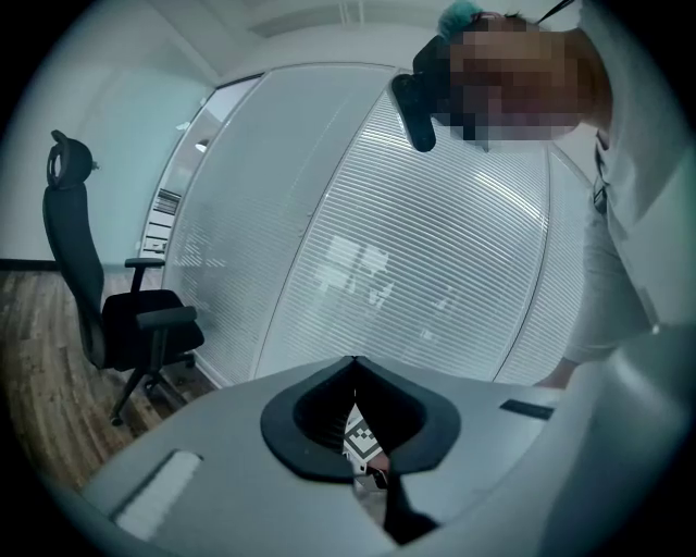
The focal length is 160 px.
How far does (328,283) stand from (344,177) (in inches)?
19.19

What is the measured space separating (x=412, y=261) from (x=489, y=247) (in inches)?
14.57

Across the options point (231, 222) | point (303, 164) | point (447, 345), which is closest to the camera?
point (447, 345)

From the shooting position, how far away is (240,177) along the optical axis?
0.767m

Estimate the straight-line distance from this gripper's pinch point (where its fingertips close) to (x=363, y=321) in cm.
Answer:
58.2

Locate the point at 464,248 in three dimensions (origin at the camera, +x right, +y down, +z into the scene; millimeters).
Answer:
(491, -123, 605)

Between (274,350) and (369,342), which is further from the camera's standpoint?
(274,350)

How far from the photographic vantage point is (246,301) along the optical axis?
0.761m

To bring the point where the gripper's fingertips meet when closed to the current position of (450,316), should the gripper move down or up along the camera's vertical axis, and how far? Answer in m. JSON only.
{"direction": "down", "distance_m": 0.108}

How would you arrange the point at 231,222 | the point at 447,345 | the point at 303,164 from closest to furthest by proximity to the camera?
the point at 447,345 → the point at 303,164 → the point at 231,222

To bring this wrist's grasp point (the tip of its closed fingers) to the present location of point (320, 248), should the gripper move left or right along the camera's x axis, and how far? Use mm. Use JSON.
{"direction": "left", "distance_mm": 133}

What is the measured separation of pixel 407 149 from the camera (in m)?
0.635

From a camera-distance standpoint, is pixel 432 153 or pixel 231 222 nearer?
pixel 432 153

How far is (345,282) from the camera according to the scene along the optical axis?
27.04 inches

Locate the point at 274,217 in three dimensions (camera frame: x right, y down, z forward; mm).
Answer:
(-362, -296, 732)

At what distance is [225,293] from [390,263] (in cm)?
87.7

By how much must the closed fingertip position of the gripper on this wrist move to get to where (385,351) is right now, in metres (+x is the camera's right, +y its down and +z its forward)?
(0.148, 0.265, 0.548)

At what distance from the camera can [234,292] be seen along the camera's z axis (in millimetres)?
773

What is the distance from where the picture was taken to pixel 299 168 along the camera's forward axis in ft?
2.337

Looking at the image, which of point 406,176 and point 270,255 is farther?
point 270,255

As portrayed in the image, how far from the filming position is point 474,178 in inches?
23.11

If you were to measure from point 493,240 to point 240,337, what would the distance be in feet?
4.391

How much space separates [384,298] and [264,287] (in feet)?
1.836

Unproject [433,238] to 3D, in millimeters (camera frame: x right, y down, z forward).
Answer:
(350, -162, 627)

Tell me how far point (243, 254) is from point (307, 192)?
0.455 m

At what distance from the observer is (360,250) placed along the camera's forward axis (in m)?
0.676

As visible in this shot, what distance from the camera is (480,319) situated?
0.592m
